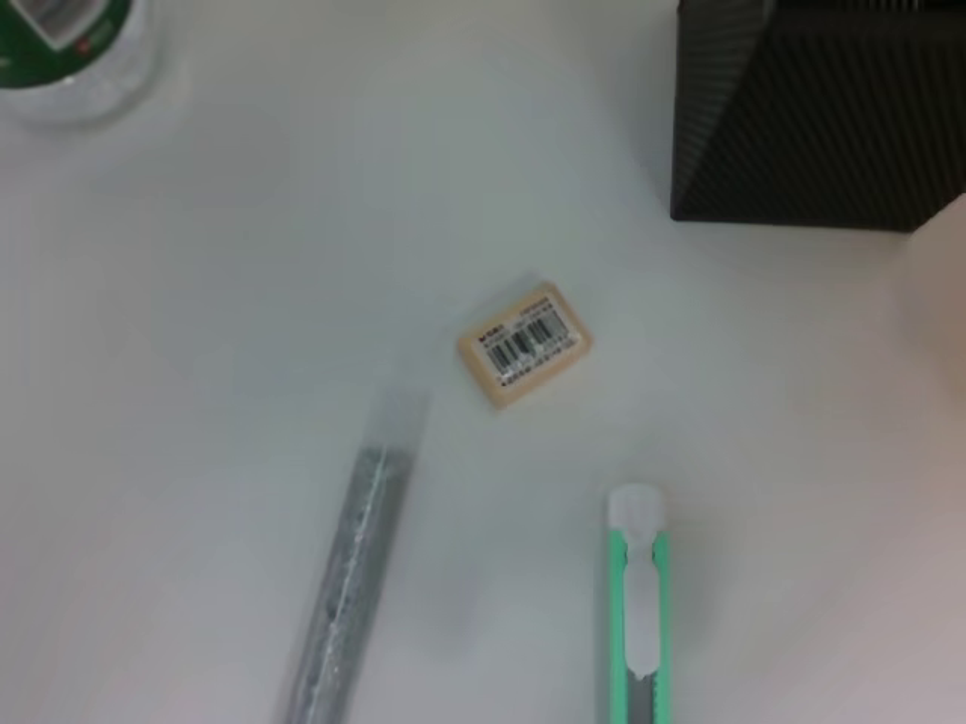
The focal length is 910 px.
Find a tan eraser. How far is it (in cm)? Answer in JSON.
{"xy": [538, 338], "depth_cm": 24.8}
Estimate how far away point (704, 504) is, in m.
0.249
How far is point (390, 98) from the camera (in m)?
0.275
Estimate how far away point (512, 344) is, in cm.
24.7
